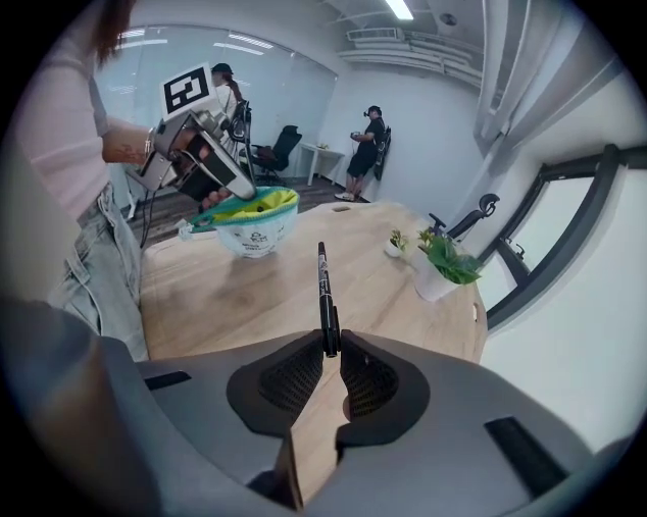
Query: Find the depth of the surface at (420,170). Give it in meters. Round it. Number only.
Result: 2.06
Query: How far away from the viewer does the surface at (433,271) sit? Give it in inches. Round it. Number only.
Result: 13
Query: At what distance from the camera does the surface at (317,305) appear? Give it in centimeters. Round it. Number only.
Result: 29
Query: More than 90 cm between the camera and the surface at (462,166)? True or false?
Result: True
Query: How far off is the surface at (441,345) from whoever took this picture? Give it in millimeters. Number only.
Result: 273
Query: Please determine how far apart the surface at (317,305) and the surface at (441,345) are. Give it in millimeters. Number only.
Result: 304
